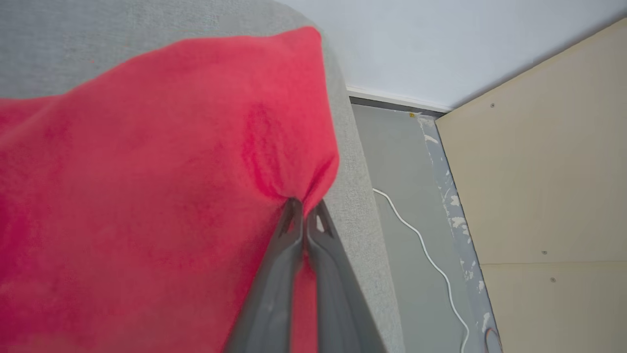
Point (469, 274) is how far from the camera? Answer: I'd say 76.3 cm.
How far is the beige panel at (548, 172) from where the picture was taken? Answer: That's 65.0 cm.
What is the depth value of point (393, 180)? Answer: It's 76.0 cm away.
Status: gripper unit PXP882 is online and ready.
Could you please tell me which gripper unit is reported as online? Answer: The gripper unit reported as online is PXP882.
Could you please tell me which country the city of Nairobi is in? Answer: Nairobi is in Kenya.
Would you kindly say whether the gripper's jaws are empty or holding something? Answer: The jaws are pinching a piece of fabric.
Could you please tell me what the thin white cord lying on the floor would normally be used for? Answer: A cord like that is normally used to carry electrical power or data to a device.
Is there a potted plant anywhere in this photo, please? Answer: No, there isn't.
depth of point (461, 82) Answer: Point (461, 82) sits about 72.5 cm away.
